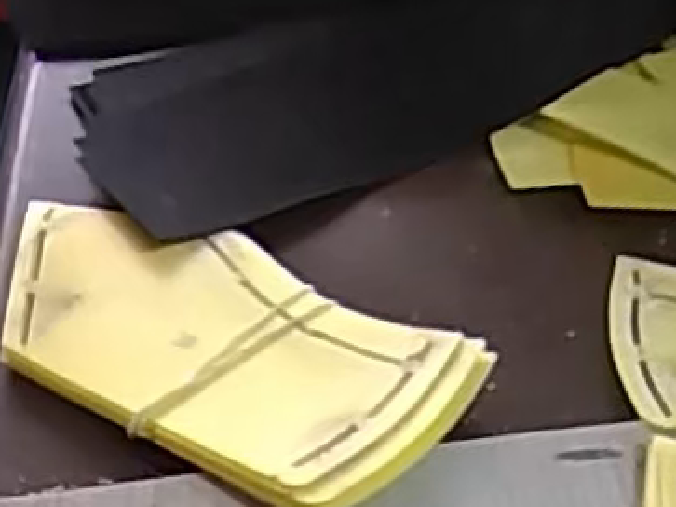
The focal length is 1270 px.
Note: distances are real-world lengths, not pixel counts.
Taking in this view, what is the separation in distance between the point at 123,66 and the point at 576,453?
0.759 ft

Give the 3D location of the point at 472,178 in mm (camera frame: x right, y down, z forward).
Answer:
(45, -26, 439)

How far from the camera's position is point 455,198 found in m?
0.43

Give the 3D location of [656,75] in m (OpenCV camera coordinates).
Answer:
(0.117, -0.065, 0.480)

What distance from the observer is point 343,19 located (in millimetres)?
505

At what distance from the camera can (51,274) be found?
1.220ft

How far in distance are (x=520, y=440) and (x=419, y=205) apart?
0.11 m

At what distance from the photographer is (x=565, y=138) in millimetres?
450

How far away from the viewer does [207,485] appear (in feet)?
1.06

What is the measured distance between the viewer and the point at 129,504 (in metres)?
0.32

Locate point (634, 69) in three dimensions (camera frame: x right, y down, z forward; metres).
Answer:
(0.109, -0.067, 0.480)

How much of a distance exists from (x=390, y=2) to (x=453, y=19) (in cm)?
2.9

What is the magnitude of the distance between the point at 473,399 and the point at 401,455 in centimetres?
3.0

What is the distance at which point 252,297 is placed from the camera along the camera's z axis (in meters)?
0.37

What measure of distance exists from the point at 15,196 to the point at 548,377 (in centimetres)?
18.3

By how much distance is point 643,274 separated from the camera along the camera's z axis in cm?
39.8

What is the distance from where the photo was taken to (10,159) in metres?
0.43
